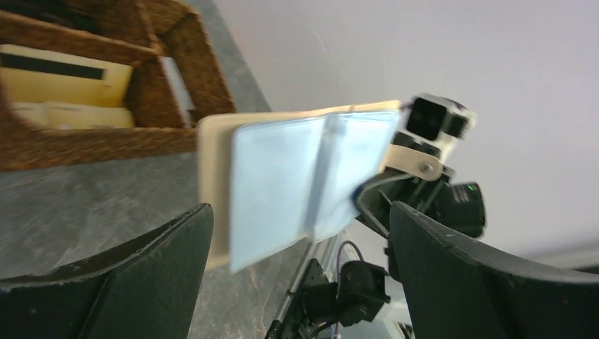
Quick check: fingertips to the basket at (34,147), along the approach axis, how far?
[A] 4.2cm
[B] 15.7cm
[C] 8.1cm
C
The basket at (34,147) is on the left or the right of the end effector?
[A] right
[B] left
B
